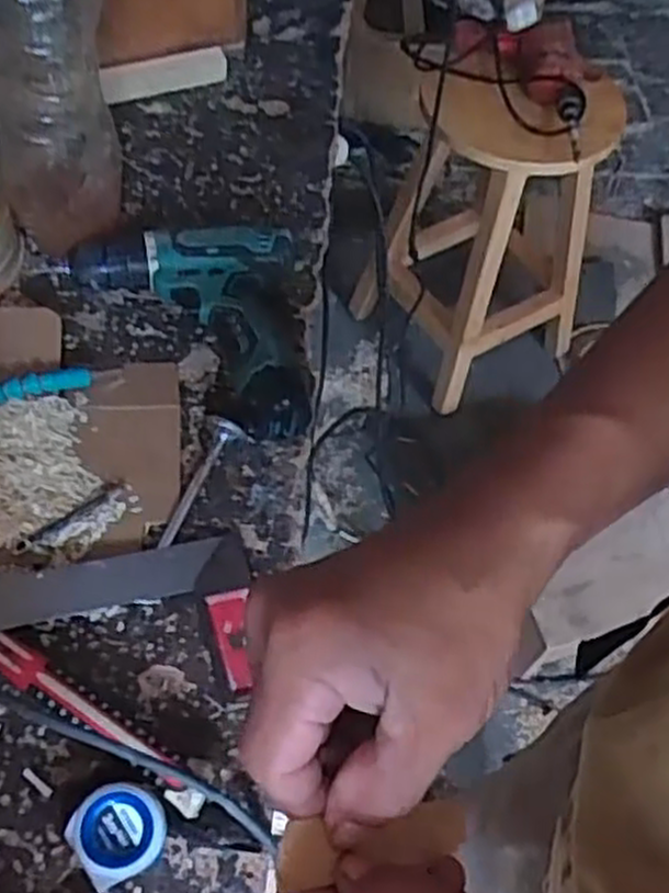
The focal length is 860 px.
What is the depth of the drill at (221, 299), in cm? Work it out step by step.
Endpoints: (61, 268), (292, 268)
Actual size ≈ 18.2 cm
Size in the image = 292 - 61 = 231 px
Distance = focal length · actual size / size in the image = 860 · 18.2 / 231 = 67.8 cm
